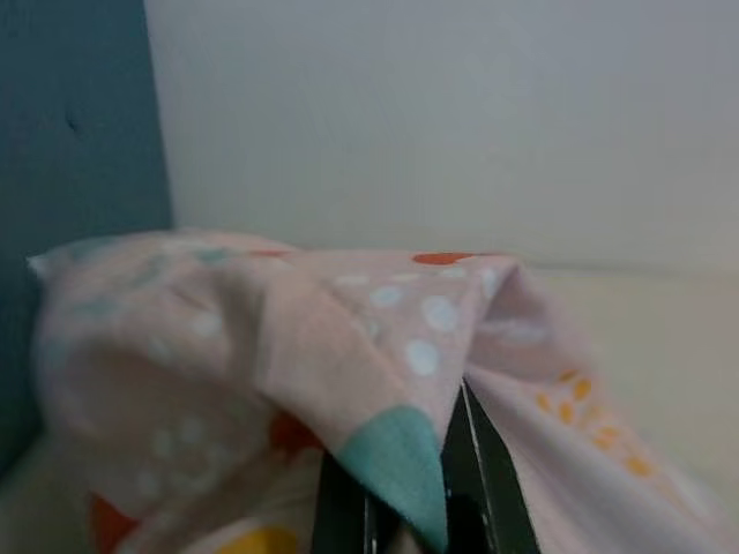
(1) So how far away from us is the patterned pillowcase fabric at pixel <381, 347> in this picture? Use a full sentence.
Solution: Measured from the camera, the patterned pillowcase fabric at pixel <381, 347> is 2.9 inches away.
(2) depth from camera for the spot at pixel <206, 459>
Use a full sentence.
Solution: Relative to the camera, the spot at pixel <206, 459> sits at a depth of 4.3 inches.
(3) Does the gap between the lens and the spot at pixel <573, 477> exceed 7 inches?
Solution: no
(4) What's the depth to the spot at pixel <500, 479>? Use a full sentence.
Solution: The z-distance from the camera to the spot at pixel <500, 479> is 2.7 inches.
